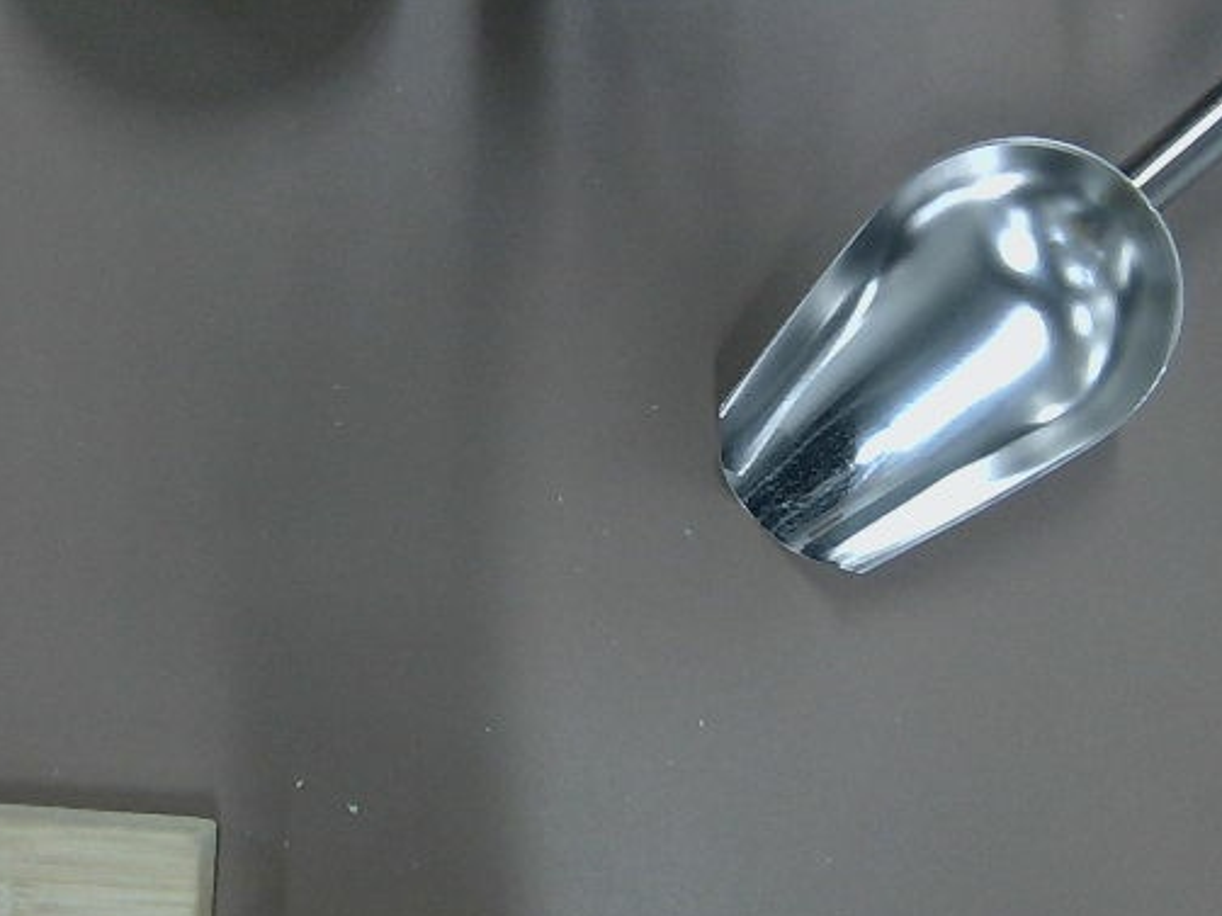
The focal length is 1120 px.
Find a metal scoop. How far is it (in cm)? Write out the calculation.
Position in the image: (992, 324)
Endpoints: (1012, 139), (1153, 386)
Span in the image = √((1153 − 1012)² + (386 − 139)²) = 284 px
True span ≈ 8.5 cm
Distance = focal length × true span / span in the image = 1120 × 8.5 / 284 = 33.5 cm
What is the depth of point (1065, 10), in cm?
37.6
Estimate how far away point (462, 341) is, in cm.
37.4
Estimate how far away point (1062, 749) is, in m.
0.371
